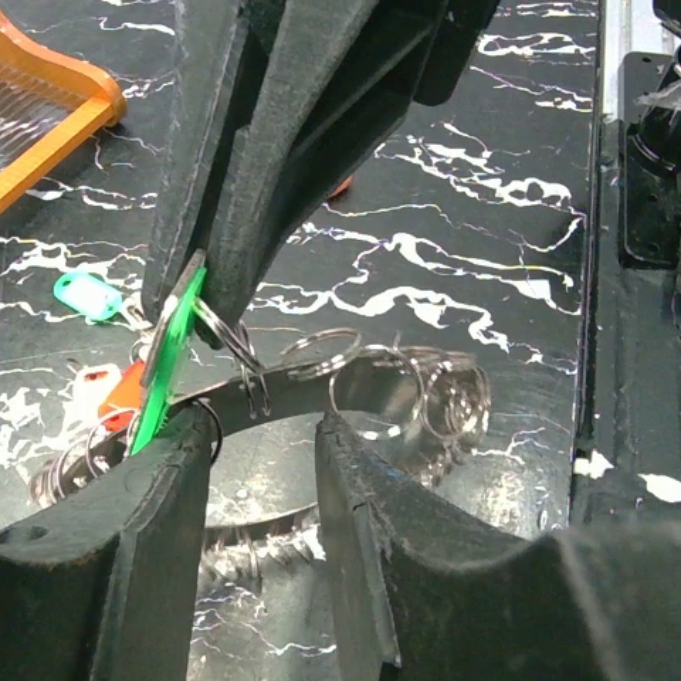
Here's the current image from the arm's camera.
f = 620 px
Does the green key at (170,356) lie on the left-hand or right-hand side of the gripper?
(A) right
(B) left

(B) left

